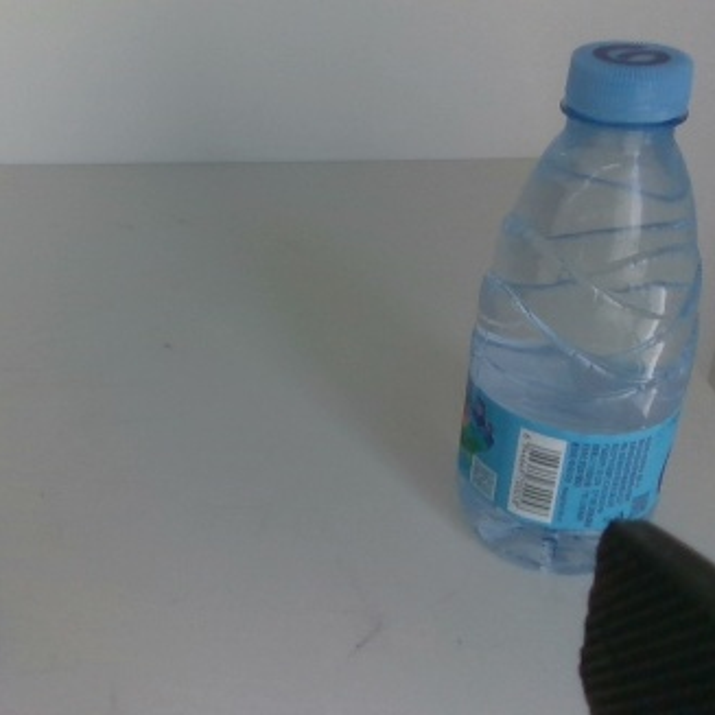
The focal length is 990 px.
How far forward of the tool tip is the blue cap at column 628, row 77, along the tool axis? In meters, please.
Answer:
That'd be 0.153 m.
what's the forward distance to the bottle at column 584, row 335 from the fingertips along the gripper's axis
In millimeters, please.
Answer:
157 mm from the fingertips.
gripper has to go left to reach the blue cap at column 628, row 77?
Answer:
no
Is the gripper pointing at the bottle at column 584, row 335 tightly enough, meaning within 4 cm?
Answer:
no
